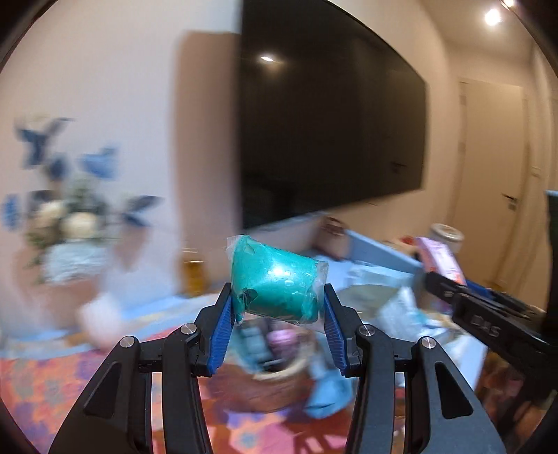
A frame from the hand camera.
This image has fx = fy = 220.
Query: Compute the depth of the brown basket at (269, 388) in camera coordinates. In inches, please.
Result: ~7.2 inches
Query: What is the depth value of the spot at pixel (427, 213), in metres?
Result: ~1.362 metres
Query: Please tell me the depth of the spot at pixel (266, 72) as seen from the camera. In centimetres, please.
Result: ~29.0 centimetres
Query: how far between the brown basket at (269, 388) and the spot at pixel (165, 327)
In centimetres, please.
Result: ~26.2 centimetres
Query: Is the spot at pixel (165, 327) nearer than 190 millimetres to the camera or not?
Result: Nope
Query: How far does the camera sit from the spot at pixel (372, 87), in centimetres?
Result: ~45.0 centimetres
